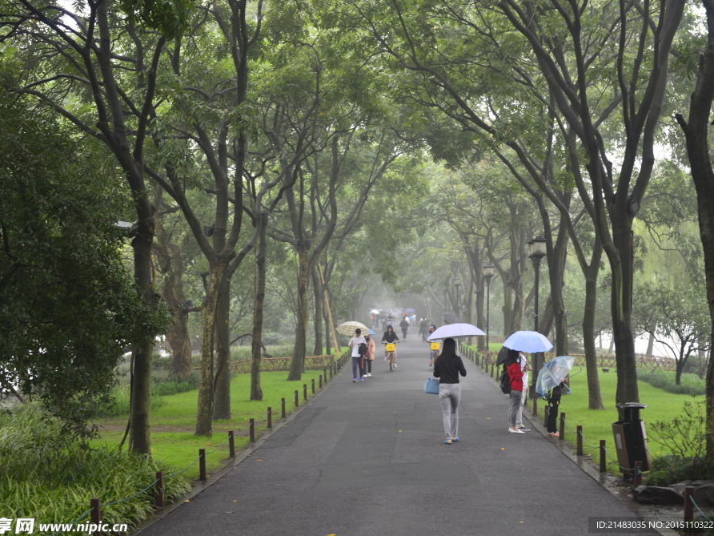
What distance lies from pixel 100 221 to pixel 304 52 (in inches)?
492

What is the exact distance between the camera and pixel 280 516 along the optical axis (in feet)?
30.0

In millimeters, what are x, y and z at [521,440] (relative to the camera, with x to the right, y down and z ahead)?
(3079, 3221, 15034)

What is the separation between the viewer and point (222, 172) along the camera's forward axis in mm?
15981

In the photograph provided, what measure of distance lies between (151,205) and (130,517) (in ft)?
15.9

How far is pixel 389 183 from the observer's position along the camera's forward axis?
3588 cm

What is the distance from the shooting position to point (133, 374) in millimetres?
11807

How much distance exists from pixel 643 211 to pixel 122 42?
63.6ft

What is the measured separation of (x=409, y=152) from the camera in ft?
100

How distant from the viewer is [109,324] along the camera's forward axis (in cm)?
989

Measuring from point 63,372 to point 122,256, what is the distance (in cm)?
201

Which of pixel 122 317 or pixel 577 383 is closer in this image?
pixel 122 317

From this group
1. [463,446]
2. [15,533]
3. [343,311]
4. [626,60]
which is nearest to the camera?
[15,533]

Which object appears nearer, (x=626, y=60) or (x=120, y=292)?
(x=120, y=292)

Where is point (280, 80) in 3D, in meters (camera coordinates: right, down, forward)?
(-1.93, -4.74, 20.40)

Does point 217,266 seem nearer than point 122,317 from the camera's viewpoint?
No

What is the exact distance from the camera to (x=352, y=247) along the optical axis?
158ft

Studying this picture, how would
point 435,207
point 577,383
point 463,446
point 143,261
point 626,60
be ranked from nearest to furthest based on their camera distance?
point 143,261, point 463,446, point 626,60, point 577,383, point 435,207

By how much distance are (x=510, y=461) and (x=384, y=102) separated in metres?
14.4

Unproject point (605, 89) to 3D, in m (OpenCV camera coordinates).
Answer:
(6.77, -4.86, 21.84)

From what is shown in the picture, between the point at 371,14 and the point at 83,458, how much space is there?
496 inches

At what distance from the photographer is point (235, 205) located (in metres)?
17.1

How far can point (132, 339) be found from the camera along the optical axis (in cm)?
1037
